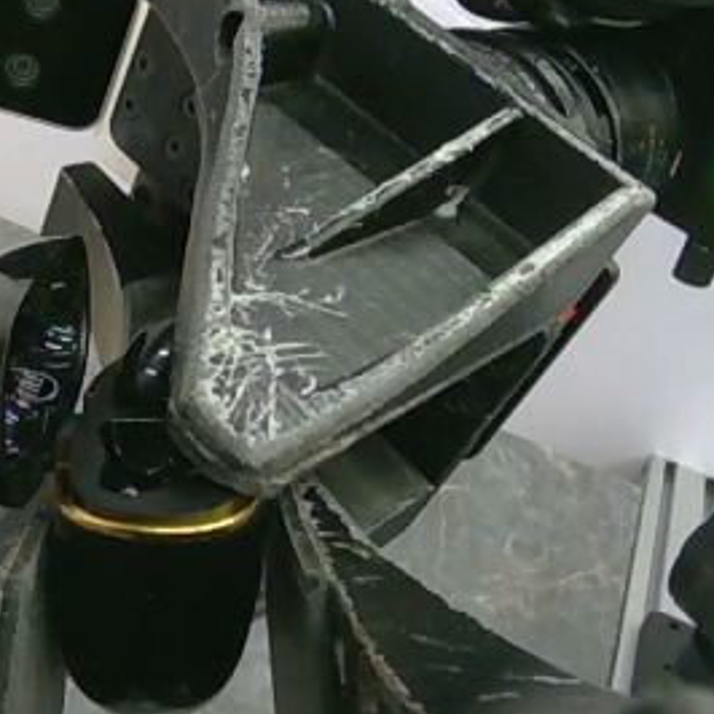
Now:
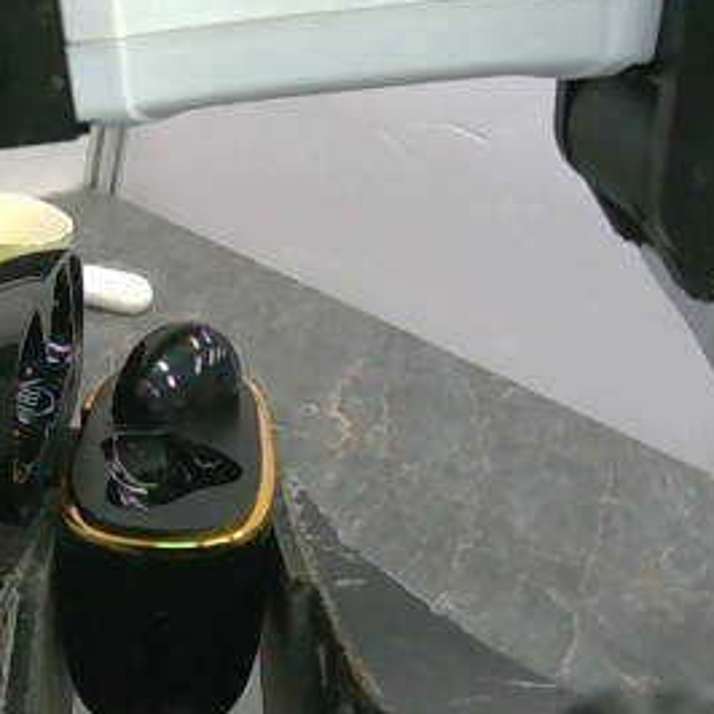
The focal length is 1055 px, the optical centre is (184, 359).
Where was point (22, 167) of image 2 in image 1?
out of view
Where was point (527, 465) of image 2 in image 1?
hidden
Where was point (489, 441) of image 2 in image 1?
hidden
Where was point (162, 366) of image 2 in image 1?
moved
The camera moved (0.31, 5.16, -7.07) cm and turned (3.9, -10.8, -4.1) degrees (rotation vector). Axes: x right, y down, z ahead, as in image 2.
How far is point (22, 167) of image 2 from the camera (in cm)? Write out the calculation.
Match in image 1: out of view, so can't triangulate
Depth ~ 102.9 cm
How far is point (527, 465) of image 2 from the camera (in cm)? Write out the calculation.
Match in image 1: hidden, so can't triangulate
Depth ~ 73.8 cm
